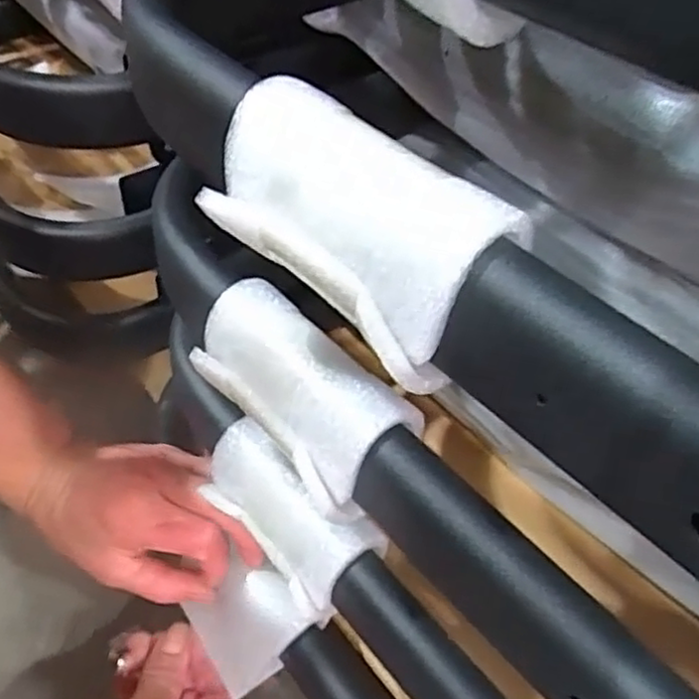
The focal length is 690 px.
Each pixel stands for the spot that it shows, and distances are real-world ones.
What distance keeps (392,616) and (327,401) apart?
98 mm

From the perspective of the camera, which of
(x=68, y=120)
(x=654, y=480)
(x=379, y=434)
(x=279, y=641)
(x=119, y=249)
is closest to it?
(x=654, y=480)

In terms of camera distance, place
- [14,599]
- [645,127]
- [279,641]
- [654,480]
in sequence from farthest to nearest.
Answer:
[14,599] → [279,641] → [645,127] → [654,480]

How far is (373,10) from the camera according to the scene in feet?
1.193

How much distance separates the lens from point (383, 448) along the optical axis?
0.686ft

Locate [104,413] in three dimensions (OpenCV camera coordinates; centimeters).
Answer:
(-16.7, 4.4, 46.8)

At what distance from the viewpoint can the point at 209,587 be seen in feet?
1.127

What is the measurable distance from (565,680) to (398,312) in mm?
110

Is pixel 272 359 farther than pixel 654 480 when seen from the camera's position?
Yes

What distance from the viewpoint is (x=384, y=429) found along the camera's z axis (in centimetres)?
20.8

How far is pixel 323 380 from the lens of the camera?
221 millimetres

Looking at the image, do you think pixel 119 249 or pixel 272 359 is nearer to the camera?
pixel 272 359

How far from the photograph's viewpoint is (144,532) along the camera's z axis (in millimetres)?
318

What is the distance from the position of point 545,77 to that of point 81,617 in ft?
1.513

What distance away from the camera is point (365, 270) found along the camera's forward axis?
0.161 m

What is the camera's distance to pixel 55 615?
48.2 centimetres

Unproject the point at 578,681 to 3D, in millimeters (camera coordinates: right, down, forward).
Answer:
(59, 86, 178)

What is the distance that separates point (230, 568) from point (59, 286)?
282 millimetres

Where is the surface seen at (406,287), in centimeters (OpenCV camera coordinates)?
(1.3, -1.4, 15.2)

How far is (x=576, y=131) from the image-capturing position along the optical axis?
0.317 meters

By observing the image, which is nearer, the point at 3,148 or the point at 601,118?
the point at 601,118

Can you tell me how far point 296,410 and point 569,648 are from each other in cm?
10.4

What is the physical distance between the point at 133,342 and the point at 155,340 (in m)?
0.014
